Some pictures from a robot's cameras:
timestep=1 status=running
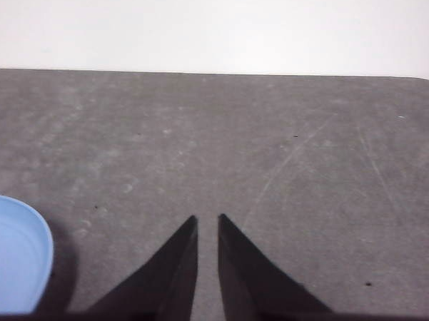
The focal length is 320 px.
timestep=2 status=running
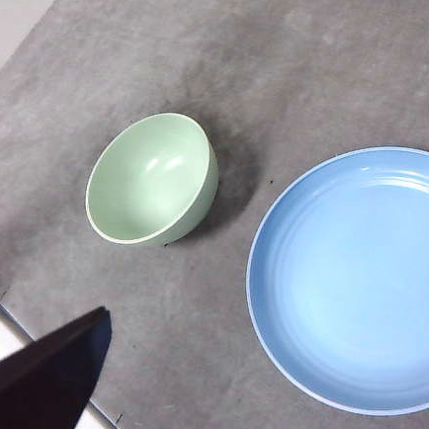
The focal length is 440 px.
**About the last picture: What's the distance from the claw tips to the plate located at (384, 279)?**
23.4 cm.

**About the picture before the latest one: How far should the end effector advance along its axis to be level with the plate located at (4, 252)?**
11.5 cm.

